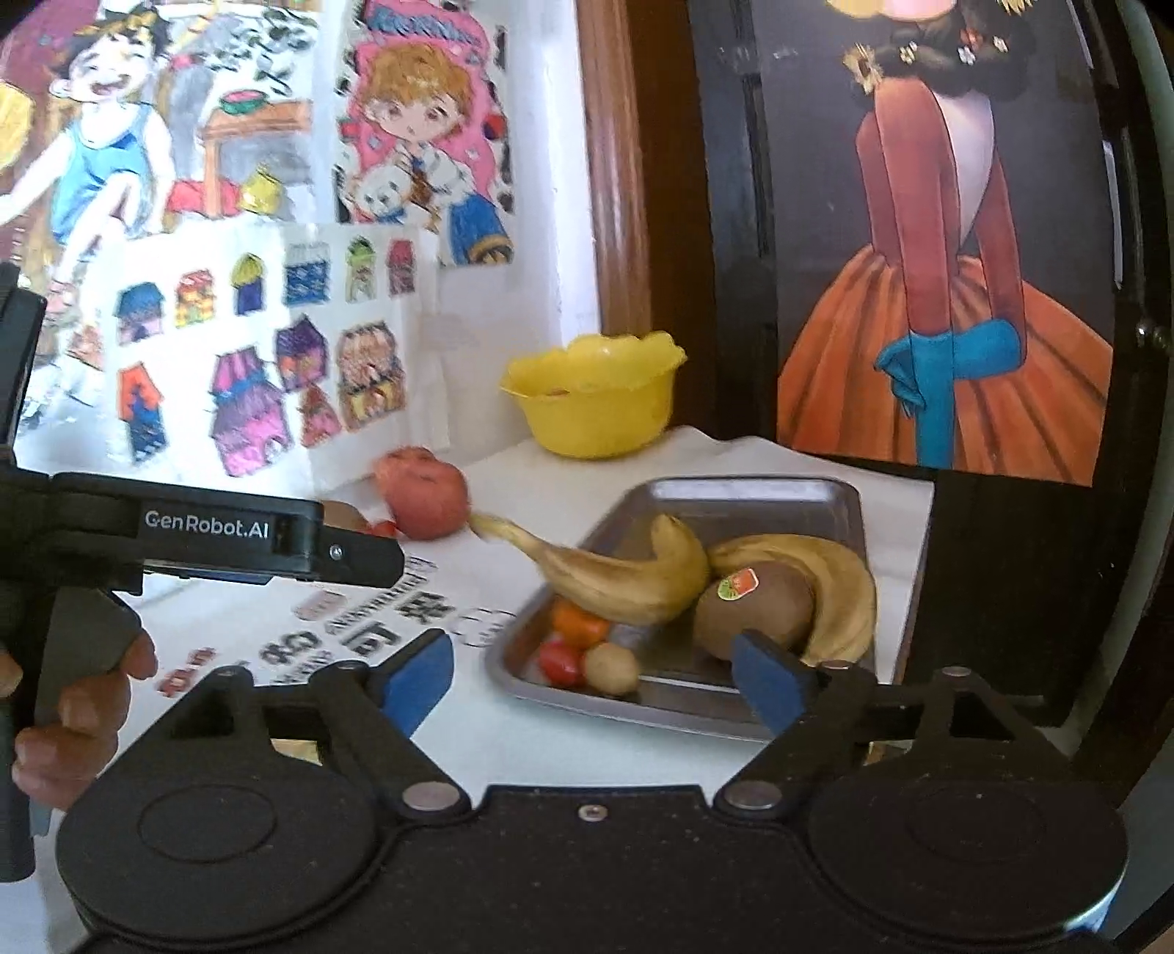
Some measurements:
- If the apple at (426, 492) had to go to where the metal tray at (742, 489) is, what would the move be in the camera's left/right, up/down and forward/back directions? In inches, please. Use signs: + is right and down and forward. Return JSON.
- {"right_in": 10.7, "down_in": -0.2, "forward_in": 1.3}
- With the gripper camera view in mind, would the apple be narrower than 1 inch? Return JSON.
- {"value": false}
